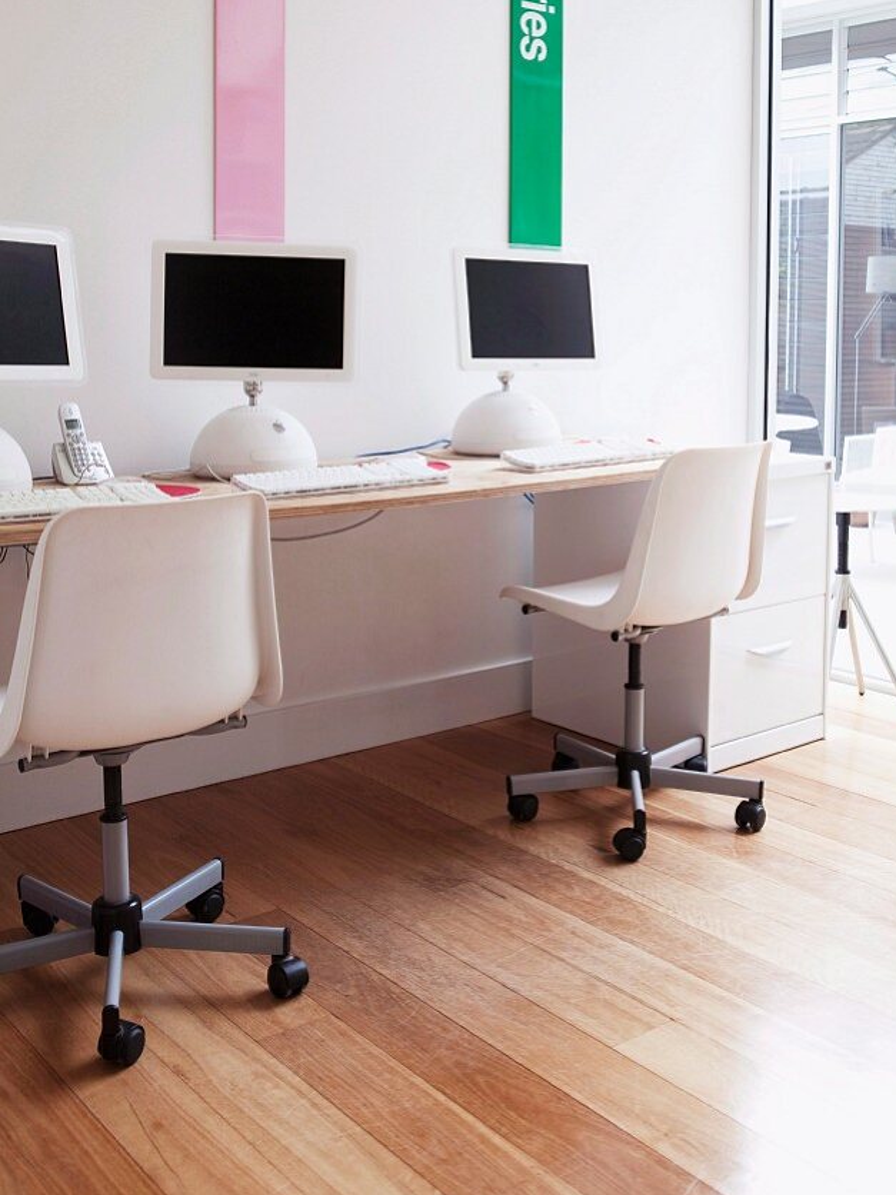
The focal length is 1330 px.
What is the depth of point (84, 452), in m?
2.75
